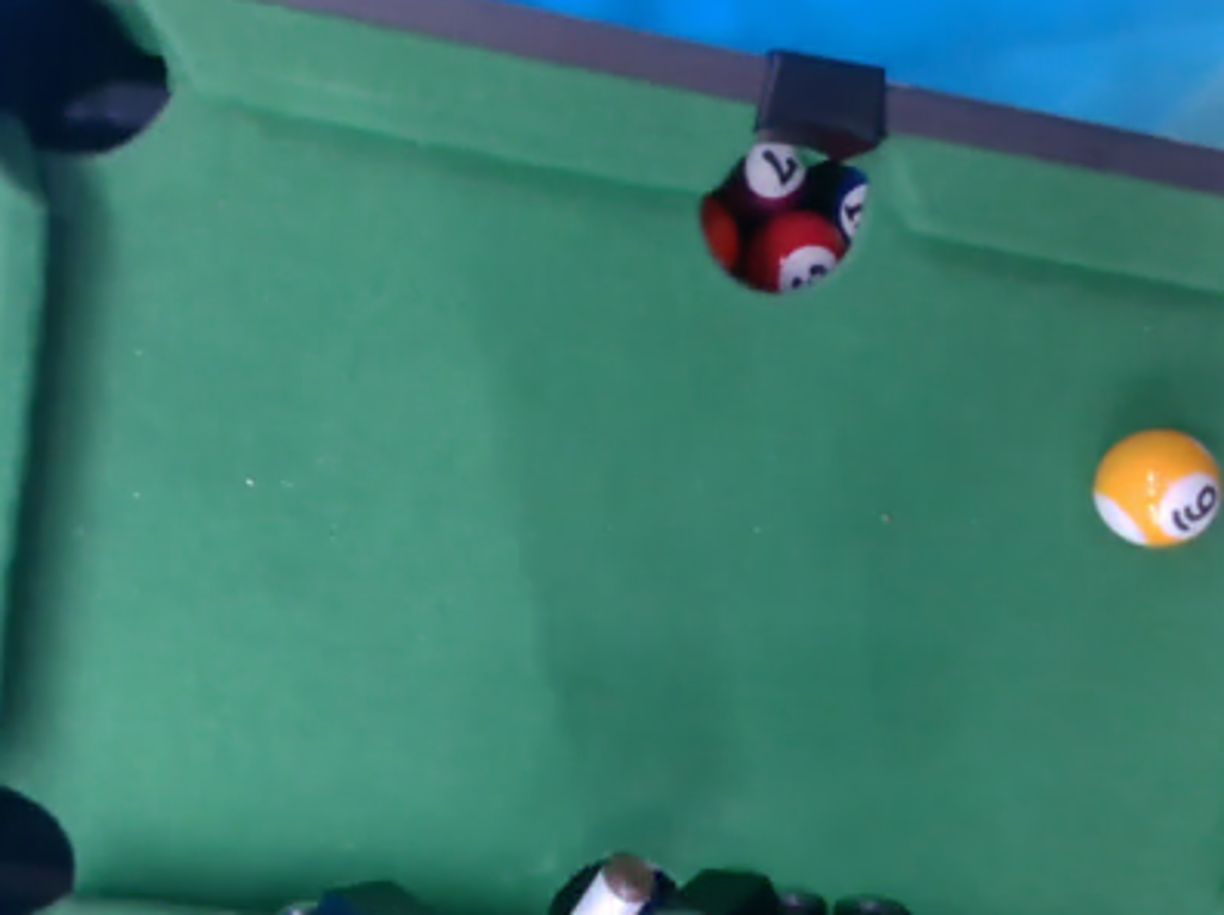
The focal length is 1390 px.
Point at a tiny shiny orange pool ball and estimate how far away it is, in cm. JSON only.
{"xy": [1157, 491], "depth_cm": 29.5}
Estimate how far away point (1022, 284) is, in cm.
30.4
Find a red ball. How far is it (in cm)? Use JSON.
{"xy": [793, 257], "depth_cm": 32.2}
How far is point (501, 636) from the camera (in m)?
0.314
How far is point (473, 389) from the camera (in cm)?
29.8
